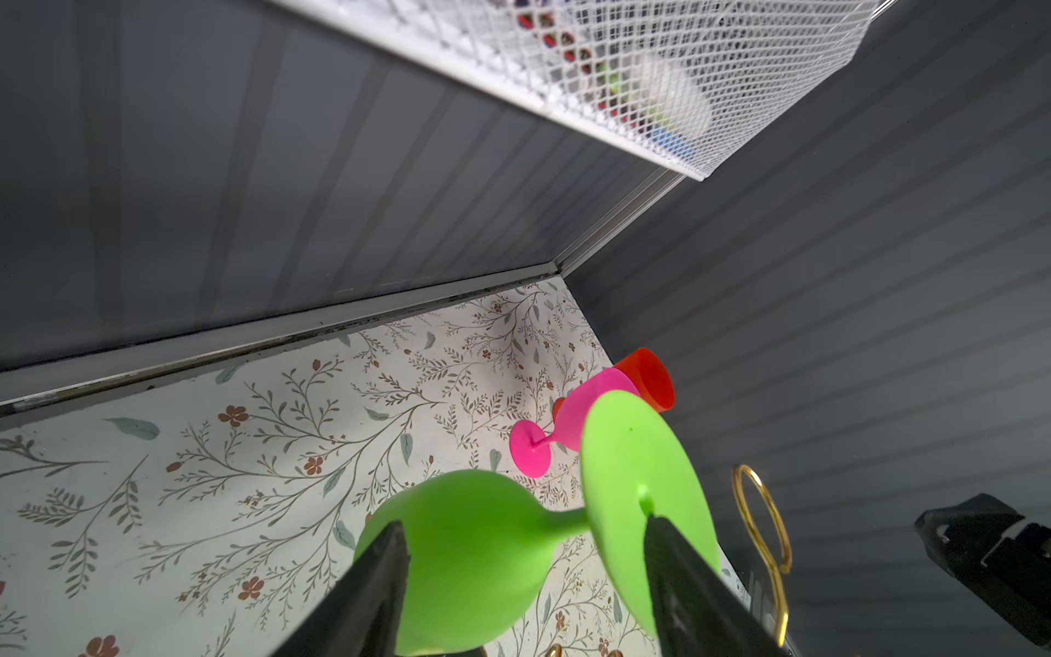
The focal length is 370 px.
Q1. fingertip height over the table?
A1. 30.0 centimetres

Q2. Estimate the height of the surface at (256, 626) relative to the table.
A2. 0.0 centimetres

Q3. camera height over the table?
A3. 38.1 centimetres

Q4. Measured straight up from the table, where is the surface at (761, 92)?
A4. 40.2 centimetres

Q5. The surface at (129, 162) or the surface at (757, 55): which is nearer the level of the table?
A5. The surface at (129, 162)

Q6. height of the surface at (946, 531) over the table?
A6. 35.2 centimetres

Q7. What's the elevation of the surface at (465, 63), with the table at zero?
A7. 35.1 centimetres

